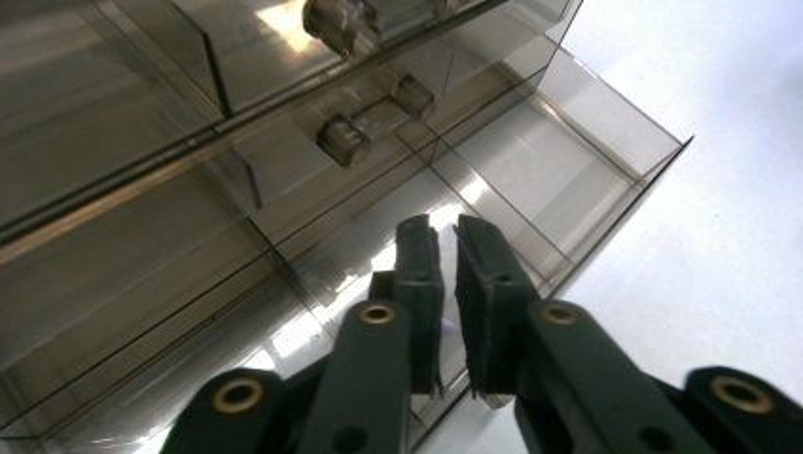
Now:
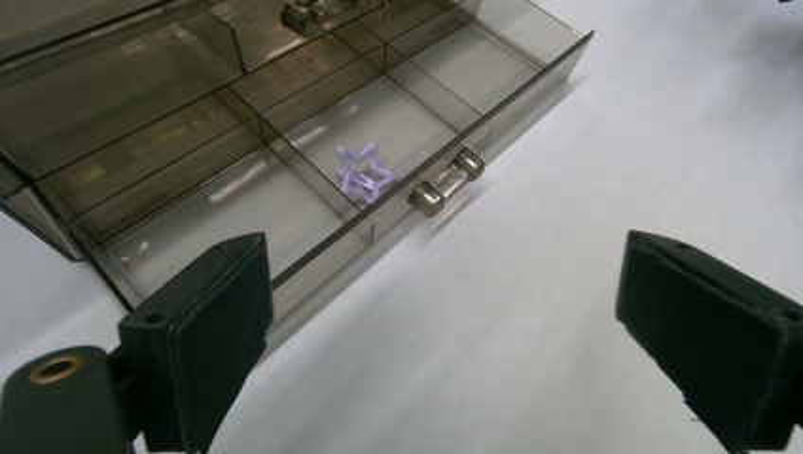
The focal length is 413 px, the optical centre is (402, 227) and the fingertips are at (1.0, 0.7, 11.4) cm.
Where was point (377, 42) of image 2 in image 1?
[430, 136]
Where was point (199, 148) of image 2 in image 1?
[195, 301]
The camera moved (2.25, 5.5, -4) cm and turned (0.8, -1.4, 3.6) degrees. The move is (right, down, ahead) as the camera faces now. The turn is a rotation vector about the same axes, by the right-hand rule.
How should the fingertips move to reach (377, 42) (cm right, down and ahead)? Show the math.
In image 1: (430, 136)
Lens distortion: small
Without the rotation = (430, 136) rotated by (-0.8, 1.4, -3.6) degrees = (434, 140)
Disparity in y = 140 - 42 = 98 px
Pixels from centre = 140 - 227 = -87 px
Depth = (focal length × move down - pixels from centre × move ahead) / disparity = (413 × 5.5 - (-87) × (-4)) / 98 = (2271.5 - 348) / 98 = 1923.5 / 98 = 19.6 cm
Right of the camera = (x - centre x) × depth / focal length = (377 - 402) × 19.6 / 413 = -1.2 cm
Down from the camera = (y - centre y) × depth / focal length = (42 - 227) × 19.6 / 413 = -8.8 cm
From the fingertips = (right, down, depth) - fingertips = (-1.2, -8.8, 19.6) - (1.0, 0.7, 11.4) = (-2.2, -9.5, 8.2) cm
If I closed now, would that point be between the fingertips? no
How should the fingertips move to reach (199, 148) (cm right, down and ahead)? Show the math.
In image 1: (195, 301)
Lens distortion: small
Without the rotation = (195, 301) rotated by (-0.8, 1.4, -3.6) degrees = (212, 319)
Disparity in y = 319 - 148 = 171 px
Pixels from centre = 319 - 227 = 92 px
Depth = (focal length × move down - pixels from centre × move ahead) / disparity = (413 × 5.5 - 92 × (-4)) / 171 = (2271.5 - (-368)) / 171 = 2639.5 / 171 = 15.4 cm
Right of the camera = (x - centre x) × depth / focal length = (199 - 402) × 15.4 / 413 = -7.6 cm
Down from the camera = (y - centre y) × depth / focal length = (148 - 227) × 15.4 / 413 = -2.9 cm
From the fingertips = (right, down, depth) - fingertips = (-7.6, -2.9, 15.4) - (1.0, 0.7, 11.4) = (-8.6, -3.6, 4.0) cm
If I closed now, would that point be between the fingertips? no
